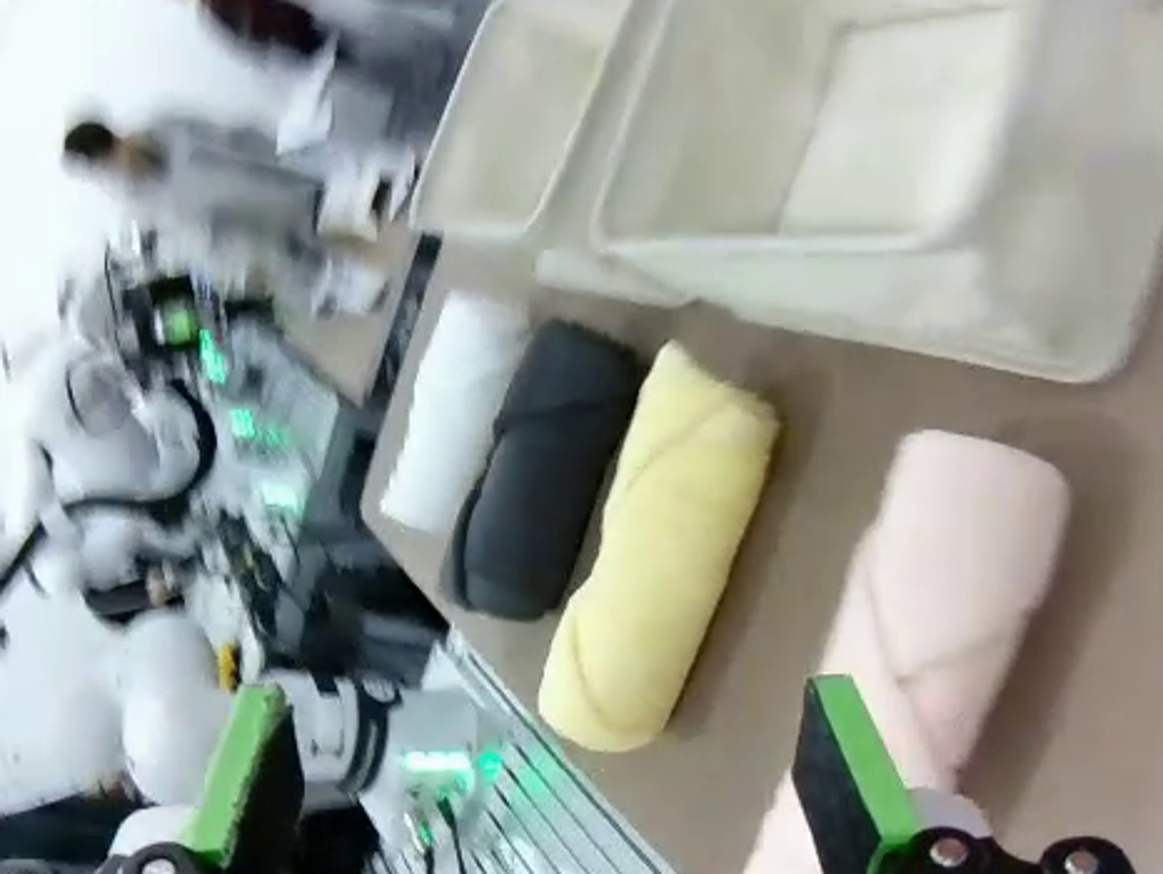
Not the length, the width: how wide is the yellow towel @ (695, 460) (cm)? Answer in JSON.
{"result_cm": 7.2}
How long is the yellow towel @ (695, 460) physically (cm)? Answer in JSON.
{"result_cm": 21.4}
Need to know the nearer one: the yellow towel @ (695, 460) or the pink towel @ (949, 573). Answer in JSON.
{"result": "pink towel"}
